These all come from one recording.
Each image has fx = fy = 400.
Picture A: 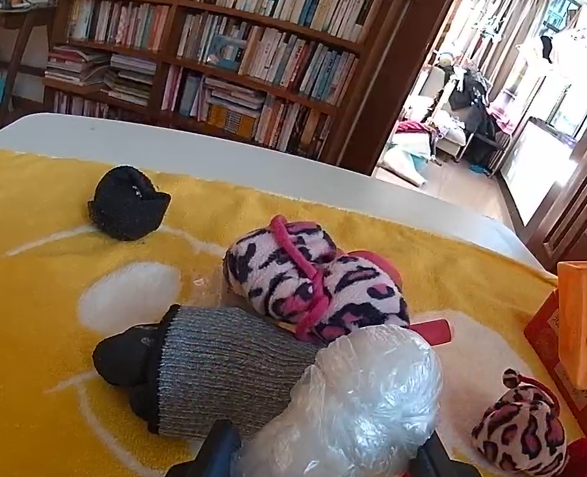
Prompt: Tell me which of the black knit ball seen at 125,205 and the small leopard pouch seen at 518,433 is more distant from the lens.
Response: I think the black knit ball.

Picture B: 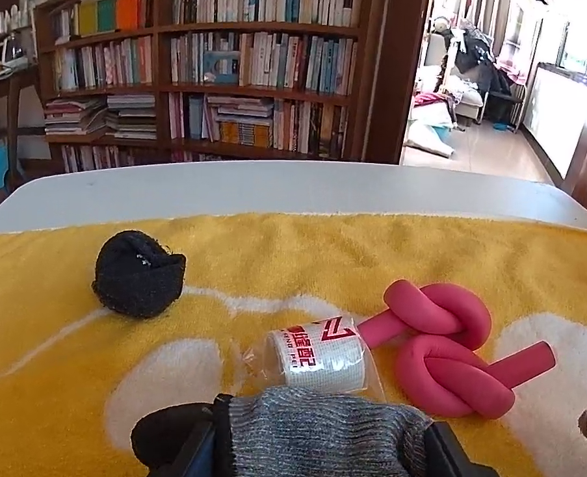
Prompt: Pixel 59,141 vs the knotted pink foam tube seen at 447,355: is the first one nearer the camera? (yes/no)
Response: no

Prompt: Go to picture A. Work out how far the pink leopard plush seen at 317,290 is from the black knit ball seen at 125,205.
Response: Somewhere around 160mm.

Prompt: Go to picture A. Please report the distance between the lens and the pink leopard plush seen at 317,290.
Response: 166mm.

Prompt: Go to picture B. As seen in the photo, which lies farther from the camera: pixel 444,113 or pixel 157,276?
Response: Pixel 444,113 lies farther out.

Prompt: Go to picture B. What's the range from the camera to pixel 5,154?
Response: Looks like 2138mm.

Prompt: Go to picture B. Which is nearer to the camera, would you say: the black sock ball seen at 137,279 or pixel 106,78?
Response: Should be the black sock ball seen at 137,279.

